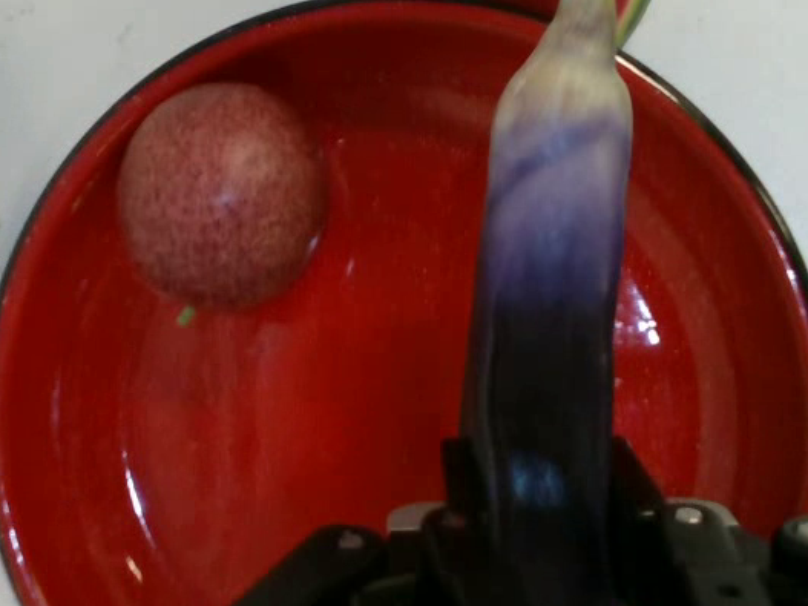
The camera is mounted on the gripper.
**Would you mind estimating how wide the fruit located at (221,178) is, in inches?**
2.3 inches.

